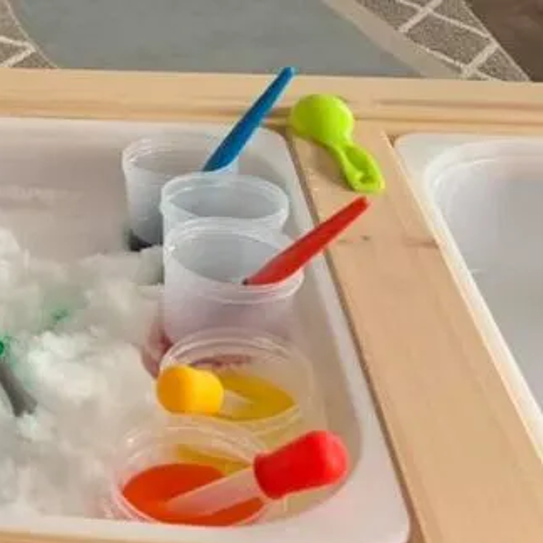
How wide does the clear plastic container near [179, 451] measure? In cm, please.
7.6 centimetres wide.
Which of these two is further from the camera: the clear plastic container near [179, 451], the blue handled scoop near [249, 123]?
It would be the blue handled scoop.
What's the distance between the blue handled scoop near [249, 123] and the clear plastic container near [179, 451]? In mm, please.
roughly 248 millimetres
